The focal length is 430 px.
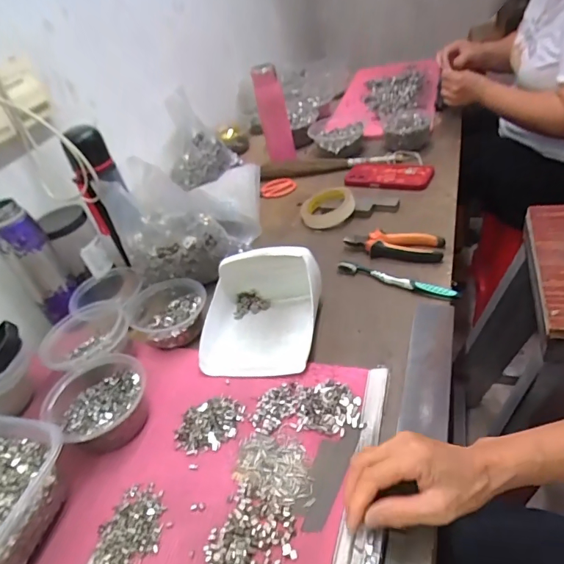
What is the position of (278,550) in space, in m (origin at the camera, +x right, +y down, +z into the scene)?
(-0.003, 0.235, 0.378)

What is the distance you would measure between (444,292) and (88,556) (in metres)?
0.501

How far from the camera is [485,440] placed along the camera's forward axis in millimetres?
391

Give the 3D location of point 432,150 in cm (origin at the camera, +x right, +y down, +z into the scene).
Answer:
(31.6, -27.6, 90.8)

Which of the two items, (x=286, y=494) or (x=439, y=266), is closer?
(x=286, y=494)

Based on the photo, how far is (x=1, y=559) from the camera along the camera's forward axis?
0.384 metres

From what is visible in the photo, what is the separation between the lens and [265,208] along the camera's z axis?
84.7 cm

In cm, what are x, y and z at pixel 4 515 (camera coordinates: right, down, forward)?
(-26.2, 22.0, 40.7)

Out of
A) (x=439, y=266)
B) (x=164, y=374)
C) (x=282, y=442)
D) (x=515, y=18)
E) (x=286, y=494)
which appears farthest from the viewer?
(x=515, y=18)

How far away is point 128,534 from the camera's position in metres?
0.412

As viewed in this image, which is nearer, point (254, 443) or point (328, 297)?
point (254, 443)

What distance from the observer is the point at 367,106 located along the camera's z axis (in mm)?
1188

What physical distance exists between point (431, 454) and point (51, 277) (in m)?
0.573

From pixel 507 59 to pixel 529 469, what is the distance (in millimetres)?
1255

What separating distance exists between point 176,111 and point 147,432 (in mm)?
700

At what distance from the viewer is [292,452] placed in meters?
0.447

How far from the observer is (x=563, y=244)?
67.1 cm

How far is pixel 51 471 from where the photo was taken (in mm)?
435

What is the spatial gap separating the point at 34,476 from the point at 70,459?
0.053 metres

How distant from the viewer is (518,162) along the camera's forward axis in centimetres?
116.3

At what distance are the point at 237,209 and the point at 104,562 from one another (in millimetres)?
547

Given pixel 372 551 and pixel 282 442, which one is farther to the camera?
pixel 282 442

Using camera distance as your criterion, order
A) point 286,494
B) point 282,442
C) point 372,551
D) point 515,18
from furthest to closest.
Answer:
point 515,18 > point 282,442 > point 286,494 > point 372,551
